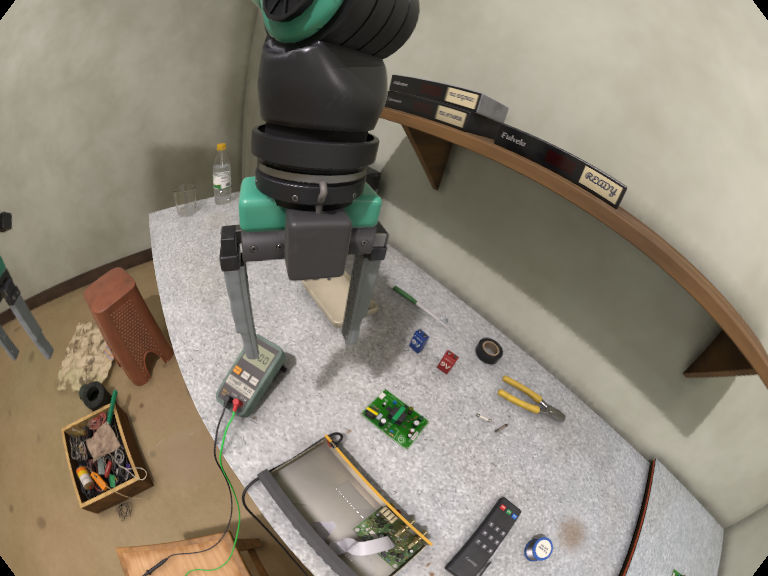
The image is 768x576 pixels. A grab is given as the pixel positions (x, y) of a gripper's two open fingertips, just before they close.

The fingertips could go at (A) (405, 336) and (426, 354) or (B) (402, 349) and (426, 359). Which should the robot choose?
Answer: A

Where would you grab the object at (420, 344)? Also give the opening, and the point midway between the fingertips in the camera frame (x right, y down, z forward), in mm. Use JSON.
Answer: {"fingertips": [[405, 339], [429, 348]], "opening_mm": 50, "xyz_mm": [67, 111, 548]}

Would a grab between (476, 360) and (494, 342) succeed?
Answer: Yes

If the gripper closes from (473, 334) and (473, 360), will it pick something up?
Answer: No

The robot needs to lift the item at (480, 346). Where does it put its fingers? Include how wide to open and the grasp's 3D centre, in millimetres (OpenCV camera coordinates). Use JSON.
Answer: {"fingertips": [[473, 342], [502, 363]], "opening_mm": 83, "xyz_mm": [231, 144, 585]}

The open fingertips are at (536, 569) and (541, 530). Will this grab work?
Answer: Yes

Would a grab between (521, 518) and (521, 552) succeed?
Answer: No

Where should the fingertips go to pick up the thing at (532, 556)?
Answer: [[534, 566], [535, 533]]

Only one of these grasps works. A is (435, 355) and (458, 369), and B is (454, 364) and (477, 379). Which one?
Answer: A

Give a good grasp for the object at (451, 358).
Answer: [[434, 356], [456, 373]]

